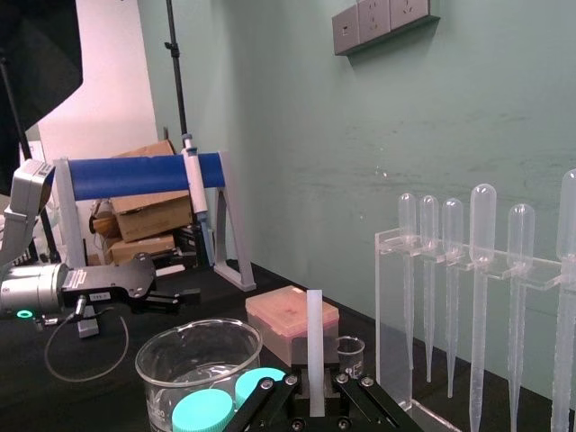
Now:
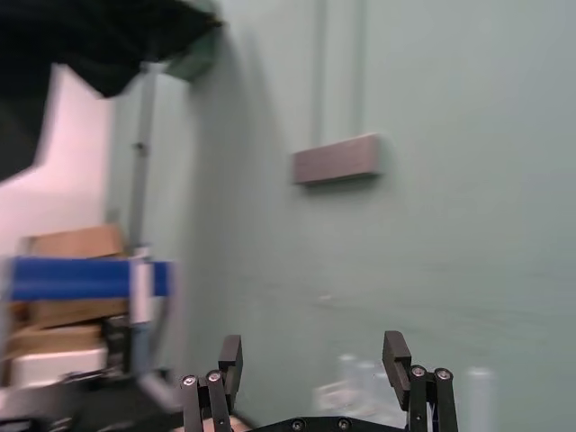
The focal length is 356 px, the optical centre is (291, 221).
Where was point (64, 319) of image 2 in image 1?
[144, 231]
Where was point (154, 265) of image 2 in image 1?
[201, 156]
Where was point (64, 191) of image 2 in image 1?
[117, 115]
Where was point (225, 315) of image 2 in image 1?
[285, 209]
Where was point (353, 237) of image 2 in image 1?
[409, 102]
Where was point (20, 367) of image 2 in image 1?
hidden
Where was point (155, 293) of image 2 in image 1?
[207, 184]
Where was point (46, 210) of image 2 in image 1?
[106, 136]
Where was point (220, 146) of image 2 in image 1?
[254, 31]
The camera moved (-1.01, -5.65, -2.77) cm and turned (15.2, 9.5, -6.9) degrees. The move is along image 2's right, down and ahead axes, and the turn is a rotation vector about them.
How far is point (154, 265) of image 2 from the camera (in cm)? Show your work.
Match in image 1: (201, 156)
Lens distortion: small
Without the rotation = (201, 156) rotated by (-15.2, -9.5, 6.9) degrees = (140, 236)
Disparity in y = 236 - 265 = -29 px
Pixels from centre = 236 - 221 = 15 px
Depth = (focal length × move down - pixels from centre × move ahead) / disparity = (356 × (-5.65) - 15 × (-2.77)) / (-29) = (-2011.4 - (-41.55)) / (-29) = -1969.85 / (-29) = 67.9 cm
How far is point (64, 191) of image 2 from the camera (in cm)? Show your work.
Match in image 1: (117, 115)
Lens distortion: small
Without the rotation = (117, 115) rotated by (-15.2, -9.5, 6.9) degrees = (58, 183)
Disparity in y = 183 - 191 = -8 px, too small to triangulate
Estimated depth ≈ 233.5 cm
